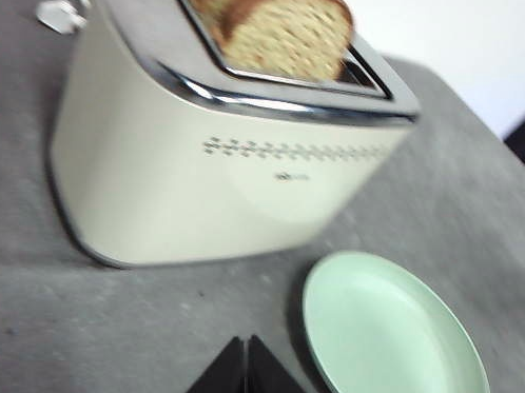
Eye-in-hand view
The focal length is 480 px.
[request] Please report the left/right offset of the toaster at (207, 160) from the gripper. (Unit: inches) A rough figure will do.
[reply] Left 1in
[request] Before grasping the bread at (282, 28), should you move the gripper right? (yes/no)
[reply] Yes
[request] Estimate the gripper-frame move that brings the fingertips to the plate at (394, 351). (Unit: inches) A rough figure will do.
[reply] Right 6in / down 8in / forward 11in
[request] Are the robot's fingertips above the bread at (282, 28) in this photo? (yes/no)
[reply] No
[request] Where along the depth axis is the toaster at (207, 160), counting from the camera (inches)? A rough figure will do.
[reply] 12in
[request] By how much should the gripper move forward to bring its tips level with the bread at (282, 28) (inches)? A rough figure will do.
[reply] 9in
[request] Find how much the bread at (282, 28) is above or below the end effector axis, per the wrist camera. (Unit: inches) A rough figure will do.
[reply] Up 3in
